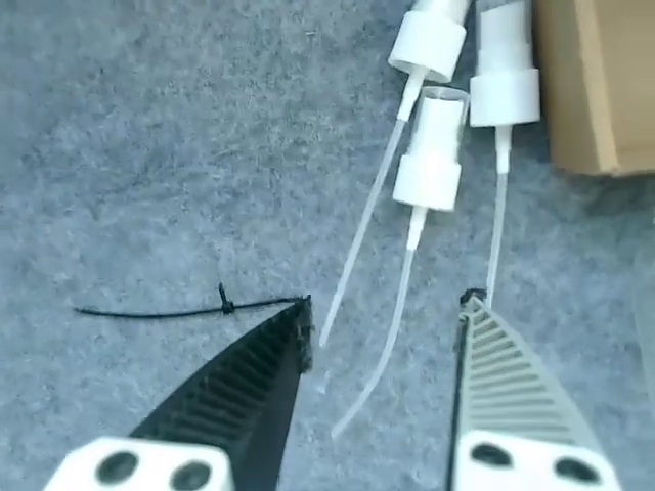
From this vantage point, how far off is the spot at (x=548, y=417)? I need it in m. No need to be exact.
About 0.08 meters
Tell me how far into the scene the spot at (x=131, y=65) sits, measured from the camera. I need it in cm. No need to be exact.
About 19 centimeters
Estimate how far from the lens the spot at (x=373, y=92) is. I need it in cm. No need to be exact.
About 18 centimeters
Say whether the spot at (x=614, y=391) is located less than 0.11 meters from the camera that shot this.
Nope
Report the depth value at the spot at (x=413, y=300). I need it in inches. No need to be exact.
About 8 inches
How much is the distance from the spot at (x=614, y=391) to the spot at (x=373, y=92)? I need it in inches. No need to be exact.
About 6 inches
